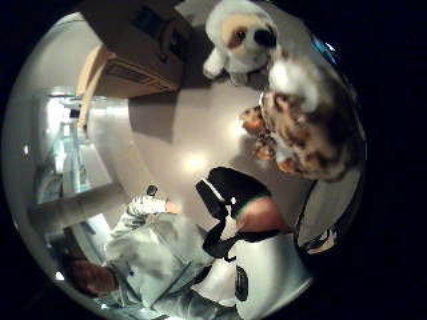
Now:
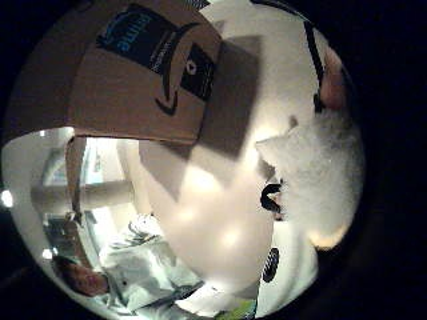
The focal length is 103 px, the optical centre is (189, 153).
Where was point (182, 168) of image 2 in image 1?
[171, 111]
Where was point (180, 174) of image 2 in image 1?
[171, 116]
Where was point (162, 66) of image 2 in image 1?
[159, 37]
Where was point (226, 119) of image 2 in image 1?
[198, 68]
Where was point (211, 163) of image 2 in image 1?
[193, 97]
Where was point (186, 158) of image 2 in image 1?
[173, 102]
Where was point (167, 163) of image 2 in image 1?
[158, 114]
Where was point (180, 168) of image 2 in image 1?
[170, 112]
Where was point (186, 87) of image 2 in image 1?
[172, 50]
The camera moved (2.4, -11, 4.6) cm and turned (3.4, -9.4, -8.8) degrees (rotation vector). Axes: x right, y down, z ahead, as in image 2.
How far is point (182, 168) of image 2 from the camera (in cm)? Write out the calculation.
Same point in image 1: (171, 111)
Lens distortion: small
Corrected for the turn = (171, 111) rotated by (-3.4, 9.4, 8.8) degrees = (194, 117)
Parallax in y = 117 − 168 = -51 px
Pixels from centre = 117 − 153 = -36 px
Depth = (focal length × move down − pixels from centre × move ahead) / parallax = (103 × (-11) − (-36) × 4.6) / (-51) = (-1133 − (-165.6)) / (-51) = -967.4 / (-51) = 19.0 cm
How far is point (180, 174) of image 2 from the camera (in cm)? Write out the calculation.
Same point in image 1: (171, 116)
Lens distortion: small
Corrected for the turn = (171, 116) rotated by (-3.4, 9.4, 8.8) degrees = (193, 122)
Parallax in y = 122 − 174 = -52 px
Pixels from centre = 122 − 153 = -31 px
Depth = (focal length × move down − pixels from centre × move ahead) / parallax = (103 × (-11) − (-31) × 4.6) / (-52) = (-1133 − (-142.6)) / (-52) = -990.4 / (-52) = 19.0 cm
